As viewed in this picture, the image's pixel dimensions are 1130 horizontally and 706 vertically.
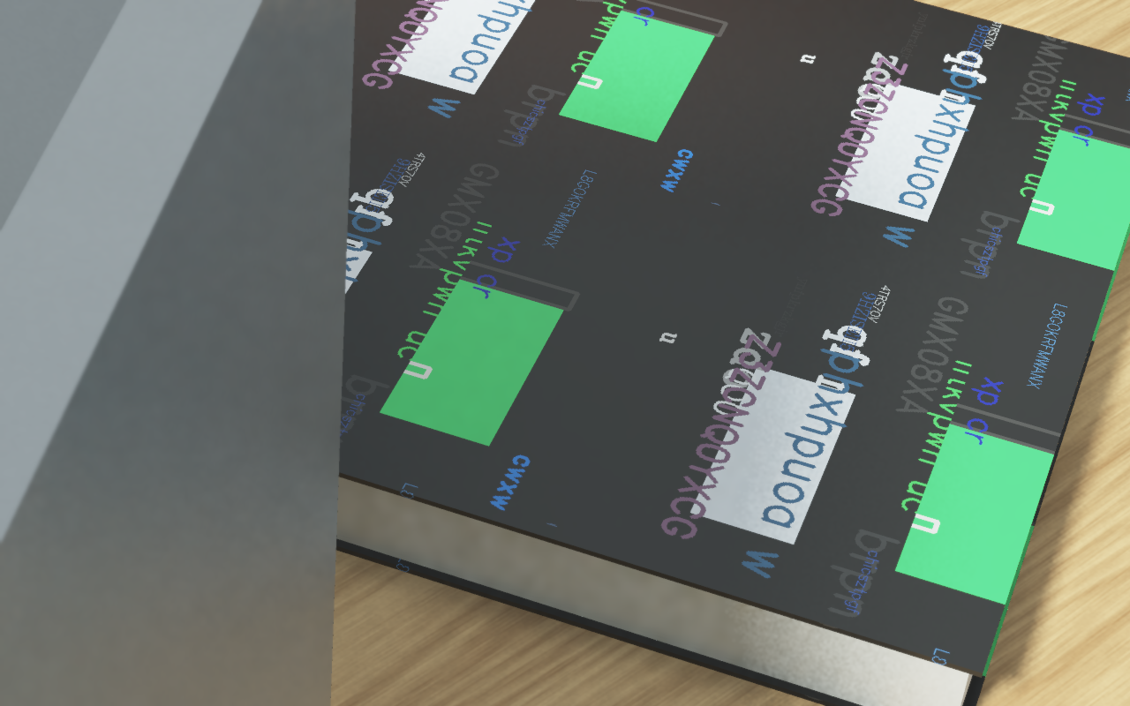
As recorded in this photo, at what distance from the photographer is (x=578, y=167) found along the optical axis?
503 mm

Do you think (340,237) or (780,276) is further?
(780,276)

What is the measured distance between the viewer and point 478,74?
20.51 inches

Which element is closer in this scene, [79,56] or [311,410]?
[79,56]

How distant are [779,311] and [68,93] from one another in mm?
182

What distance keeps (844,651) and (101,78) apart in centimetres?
20.1

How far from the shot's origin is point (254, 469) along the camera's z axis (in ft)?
1.035

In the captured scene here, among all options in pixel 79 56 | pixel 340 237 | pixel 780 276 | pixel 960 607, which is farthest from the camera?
pixel 780 276

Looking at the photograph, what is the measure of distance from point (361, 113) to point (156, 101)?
24.9cm

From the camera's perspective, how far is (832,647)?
1.415ft

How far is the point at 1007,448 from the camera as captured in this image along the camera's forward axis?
0.458 meters

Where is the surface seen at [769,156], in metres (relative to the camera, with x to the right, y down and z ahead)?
(0.037, -0.035, 0.510)

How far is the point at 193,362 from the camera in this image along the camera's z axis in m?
0.275

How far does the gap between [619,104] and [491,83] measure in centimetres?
2.4

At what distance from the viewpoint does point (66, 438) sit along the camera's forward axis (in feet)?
0.763

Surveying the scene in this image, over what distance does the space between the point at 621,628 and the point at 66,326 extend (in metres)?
0.218

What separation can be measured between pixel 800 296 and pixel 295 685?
0.473ft

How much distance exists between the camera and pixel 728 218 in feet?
1.627

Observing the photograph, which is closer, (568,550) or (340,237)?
(340,237)

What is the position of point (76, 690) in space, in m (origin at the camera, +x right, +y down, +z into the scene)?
(-0.044, 0.030, 0.252)

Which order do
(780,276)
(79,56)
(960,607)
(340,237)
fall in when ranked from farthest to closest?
(780,276) > (960,607) > (340,237) > (79,56)

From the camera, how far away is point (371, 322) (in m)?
0.468

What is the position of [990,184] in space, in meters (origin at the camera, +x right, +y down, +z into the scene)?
(0.077, -0.030, 0.509)
